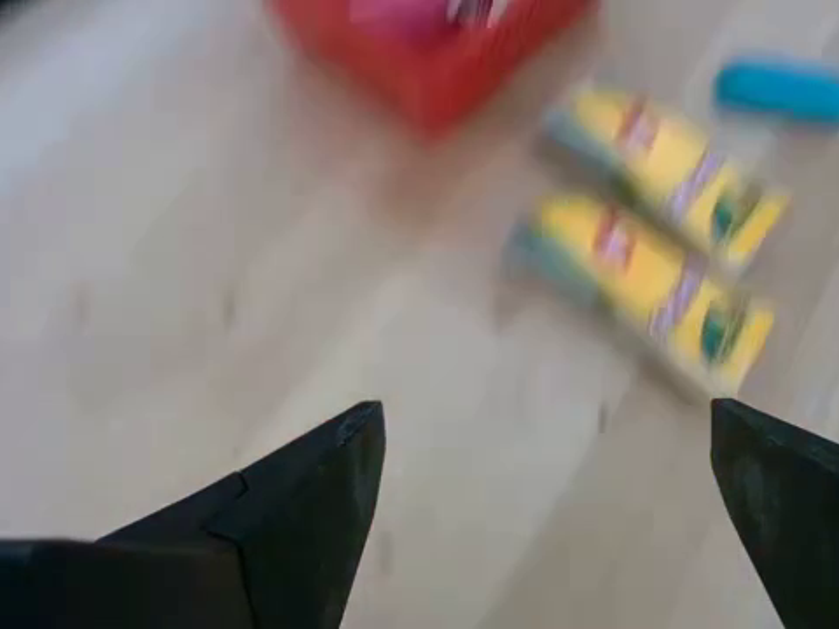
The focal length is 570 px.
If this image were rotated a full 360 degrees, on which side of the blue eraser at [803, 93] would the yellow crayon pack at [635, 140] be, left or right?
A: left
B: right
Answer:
A
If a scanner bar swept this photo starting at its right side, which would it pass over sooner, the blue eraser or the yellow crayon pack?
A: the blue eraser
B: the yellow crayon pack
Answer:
A
